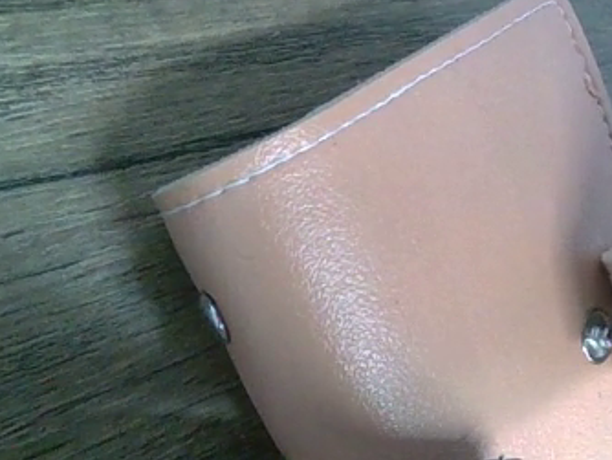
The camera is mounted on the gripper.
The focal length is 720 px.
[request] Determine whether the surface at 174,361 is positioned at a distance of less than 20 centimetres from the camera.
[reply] Yes
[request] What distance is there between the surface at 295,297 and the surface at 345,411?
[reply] 1.5 centimetres
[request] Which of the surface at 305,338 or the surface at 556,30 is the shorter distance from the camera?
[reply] The surface at 305,338
